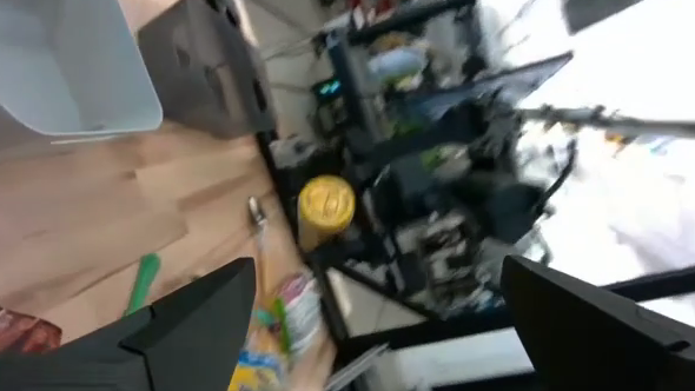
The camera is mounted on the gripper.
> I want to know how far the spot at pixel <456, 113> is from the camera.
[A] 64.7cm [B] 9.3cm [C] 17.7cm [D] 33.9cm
[A] 64.7cm
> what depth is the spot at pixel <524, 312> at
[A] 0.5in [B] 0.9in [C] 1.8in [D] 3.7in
[D] 3.7in
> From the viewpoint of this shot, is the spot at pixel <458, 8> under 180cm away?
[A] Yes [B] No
[A] Yes
